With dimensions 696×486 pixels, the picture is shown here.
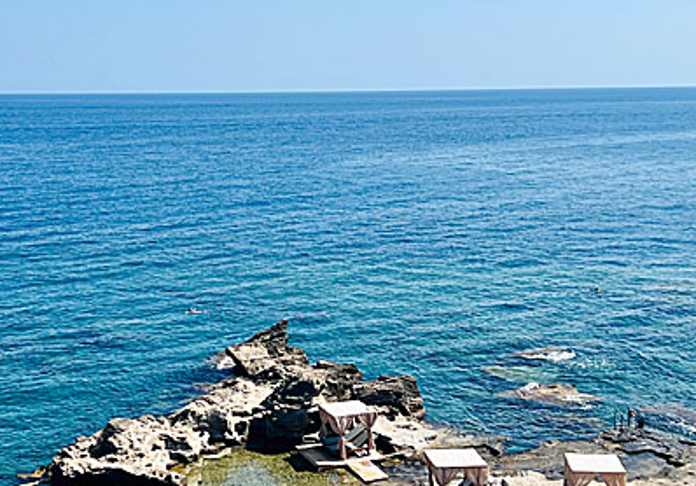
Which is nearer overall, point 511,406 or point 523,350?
point 511,406

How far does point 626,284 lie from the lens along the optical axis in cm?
8007

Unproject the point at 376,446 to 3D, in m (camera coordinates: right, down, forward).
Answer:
(1.37, 9.82, 45.70)

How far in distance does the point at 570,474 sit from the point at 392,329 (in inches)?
1134

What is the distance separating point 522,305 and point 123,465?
132 feet

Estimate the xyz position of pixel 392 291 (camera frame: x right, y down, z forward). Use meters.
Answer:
(3.50, 3.93, 76.91)

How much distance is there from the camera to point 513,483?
41.1 metres

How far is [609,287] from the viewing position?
78.6 meters

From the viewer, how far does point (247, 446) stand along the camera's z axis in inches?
1807

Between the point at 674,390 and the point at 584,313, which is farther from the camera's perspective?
the point at 584,313

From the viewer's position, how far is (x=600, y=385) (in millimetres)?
55499

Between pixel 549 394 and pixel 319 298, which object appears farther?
pixel 319 298

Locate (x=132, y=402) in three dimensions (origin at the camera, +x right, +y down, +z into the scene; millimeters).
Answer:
(-11774, 8752, 50956)

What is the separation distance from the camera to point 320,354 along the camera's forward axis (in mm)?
60324

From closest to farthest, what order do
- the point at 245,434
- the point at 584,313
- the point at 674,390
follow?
the point at 245,434 < the point at 674,390 < the point at 584,313

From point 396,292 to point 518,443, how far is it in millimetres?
30426

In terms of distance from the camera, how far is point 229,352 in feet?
186

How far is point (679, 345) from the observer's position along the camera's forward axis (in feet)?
209

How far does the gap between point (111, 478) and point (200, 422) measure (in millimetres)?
7313

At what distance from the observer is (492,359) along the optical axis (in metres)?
59.8

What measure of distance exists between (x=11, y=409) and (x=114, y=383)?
625 cm

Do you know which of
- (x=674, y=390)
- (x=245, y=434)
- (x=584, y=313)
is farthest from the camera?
(x=584, y=313)

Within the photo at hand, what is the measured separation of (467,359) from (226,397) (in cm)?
1727
